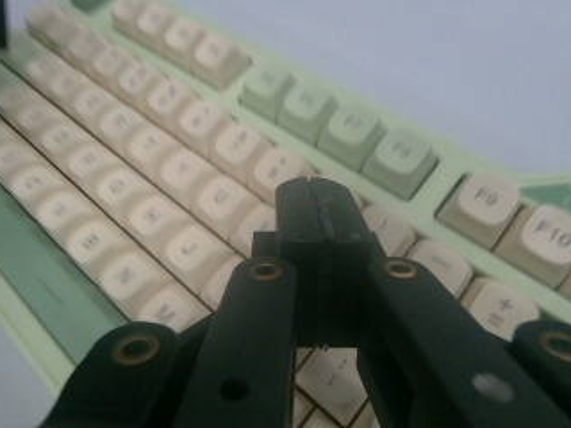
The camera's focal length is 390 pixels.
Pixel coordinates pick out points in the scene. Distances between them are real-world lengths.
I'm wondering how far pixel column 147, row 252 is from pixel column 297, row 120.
6.8 cm

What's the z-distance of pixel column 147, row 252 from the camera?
12.6 cm

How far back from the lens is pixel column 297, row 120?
13.6 cm

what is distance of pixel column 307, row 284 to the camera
7.9 cm

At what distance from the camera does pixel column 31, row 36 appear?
18.6 cm

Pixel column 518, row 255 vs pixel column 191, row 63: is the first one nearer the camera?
Yes

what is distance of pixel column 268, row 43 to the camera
21.3 cm

